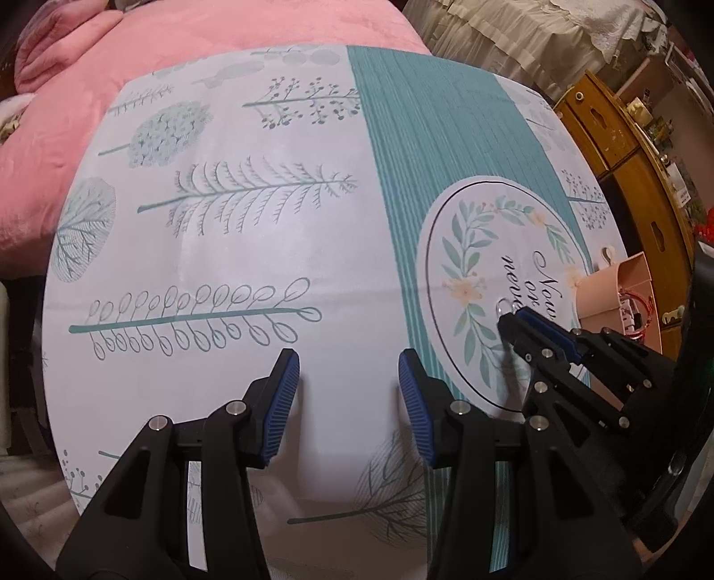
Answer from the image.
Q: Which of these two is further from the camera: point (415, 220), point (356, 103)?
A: point (356, 103)
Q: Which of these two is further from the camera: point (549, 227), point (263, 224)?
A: point (549, 227)
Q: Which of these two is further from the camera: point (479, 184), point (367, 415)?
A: point (479, 184)
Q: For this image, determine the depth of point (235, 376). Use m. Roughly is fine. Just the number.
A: 0.13
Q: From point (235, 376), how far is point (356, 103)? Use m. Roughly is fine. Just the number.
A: 0.23
